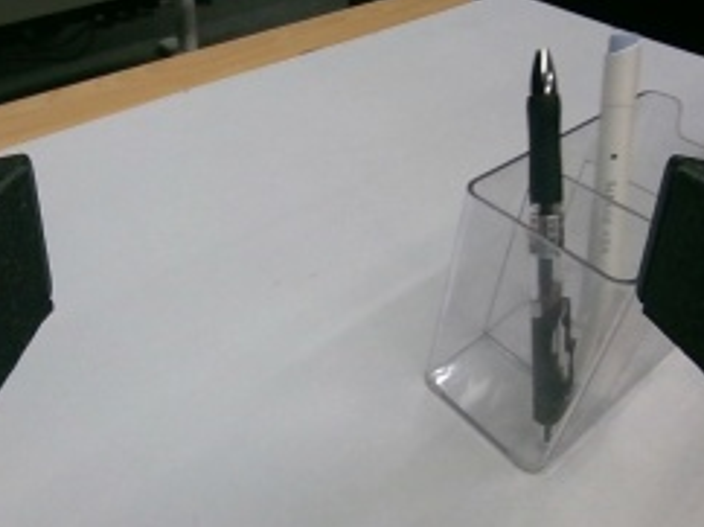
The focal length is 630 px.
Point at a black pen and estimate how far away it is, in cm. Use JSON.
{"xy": [551, 307], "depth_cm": 19.8}
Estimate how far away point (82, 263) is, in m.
0.329
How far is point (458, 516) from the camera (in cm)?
22.7
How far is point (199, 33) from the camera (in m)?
2.275
